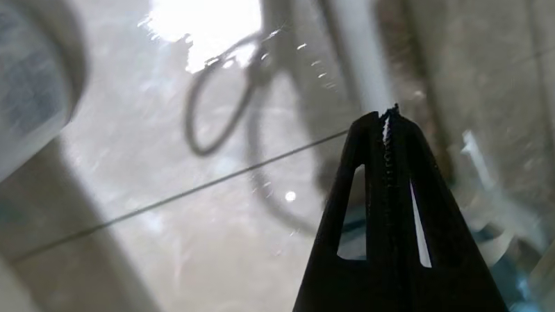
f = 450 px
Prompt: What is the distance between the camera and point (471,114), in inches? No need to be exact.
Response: 13

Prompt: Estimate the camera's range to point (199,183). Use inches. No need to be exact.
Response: 14

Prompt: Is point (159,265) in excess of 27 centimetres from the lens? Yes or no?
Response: yes

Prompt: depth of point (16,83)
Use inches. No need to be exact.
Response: 10

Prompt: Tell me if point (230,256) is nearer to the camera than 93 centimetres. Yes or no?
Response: yes

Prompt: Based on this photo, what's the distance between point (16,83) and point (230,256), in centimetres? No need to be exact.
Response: 20

